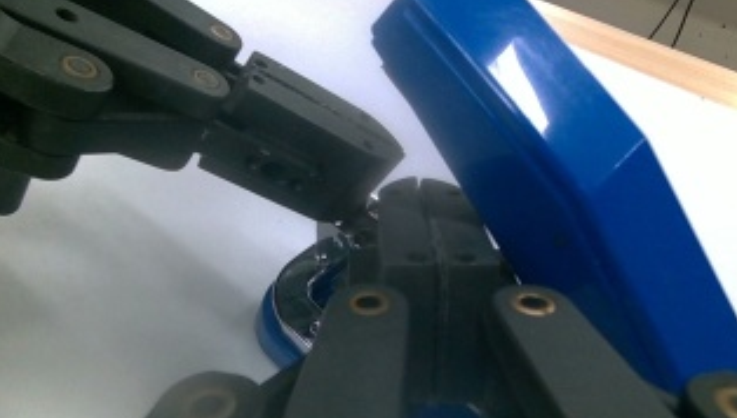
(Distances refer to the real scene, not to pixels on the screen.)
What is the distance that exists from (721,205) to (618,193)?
157 millimetres

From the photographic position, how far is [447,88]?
0.070 m

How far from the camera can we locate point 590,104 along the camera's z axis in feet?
0.233

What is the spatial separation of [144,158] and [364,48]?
0.182m

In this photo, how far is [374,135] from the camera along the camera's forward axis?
0.373 ft

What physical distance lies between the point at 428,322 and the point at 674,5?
136.2 cm

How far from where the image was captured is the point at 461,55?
0.067 m

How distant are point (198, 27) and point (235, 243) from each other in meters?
0.074

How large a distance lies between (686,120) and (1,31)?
9.94 inches

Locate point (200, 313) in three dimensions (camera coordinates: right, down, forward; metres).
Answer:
(-0.046, 0.028, 0.141)

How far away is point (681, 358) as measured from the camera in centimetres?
7.0

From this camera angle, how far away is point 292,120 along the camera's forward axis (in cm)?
10.1

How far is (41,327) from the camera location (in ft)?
0.441

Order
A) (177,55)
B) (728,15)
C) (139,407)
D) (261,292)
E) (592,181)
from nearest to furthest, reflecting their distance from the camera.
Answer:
(592,181) < (177,55) < (139,407) < (261,292) < (728,15)

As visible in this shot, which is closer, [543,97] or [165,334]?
[543,97]

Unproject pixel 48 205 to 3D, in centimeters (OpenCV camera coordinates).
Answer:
(-10.3, -0.1, 16.4)

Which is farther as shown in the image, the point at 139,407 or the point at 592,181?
the point at 139,407

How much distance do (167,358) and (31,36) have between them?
0.283 ft

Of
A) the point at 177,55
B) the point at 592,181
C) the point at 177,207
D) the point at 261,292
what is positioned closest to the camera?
the point at 592,181

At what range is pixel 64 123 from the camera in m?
0.076

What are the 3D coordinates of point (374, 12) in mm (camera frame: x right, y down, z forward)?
(3, -111, 283)

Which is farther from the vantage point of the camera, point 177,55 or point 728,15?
point 728,15

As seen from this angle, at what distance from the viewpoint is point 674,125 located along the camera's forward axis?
8.83 inches
